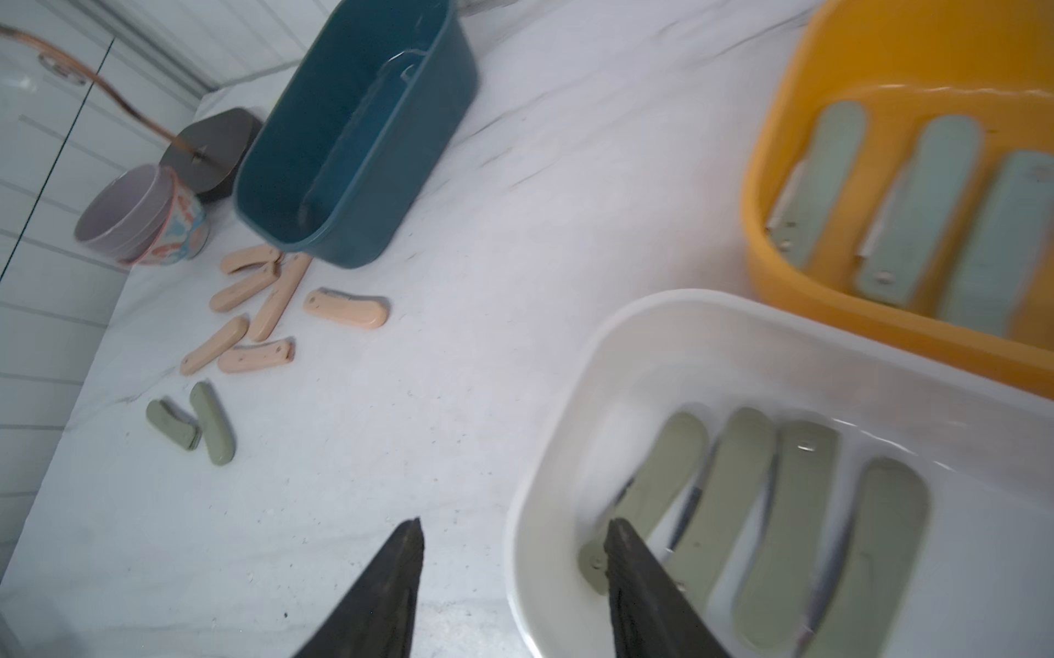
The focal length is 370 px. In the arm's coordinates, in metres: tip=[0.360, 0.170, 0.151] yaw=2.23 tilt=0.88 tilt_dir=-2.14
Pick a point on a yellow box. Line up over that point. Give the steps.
Yellow box: pixel (920, 58)
Where the gripper would land: (600, 504)
Gap right in the image ≈ 0.180 m
Gap up in the image ≈ 0.202 m
Image right, in the arm's axes = (cos(yaw), sin(yaw)) = (cos(2.23), sin(2.23)) = (-0.612, 0.790)
Image up, in the arm's axes = (-sin(yaw), cos(yaw)) = (-0.790, -0.612)
Move = gap right × image right + gap up × image up = 0.180 × (-0.612, 0.790) + 0.202 × (-0.790, -0.612) = (-0.270, 0.019) m
New position = tip + move = (0.360, 0.170) + (-0.270, 0.019) = (0.090, 0.189) m
Length of the move = √((-0.270)² + 0.019²) = 0.271 m
Lined up before the move (within 0.02 m)? 0.271 ≥ 0.02, so no
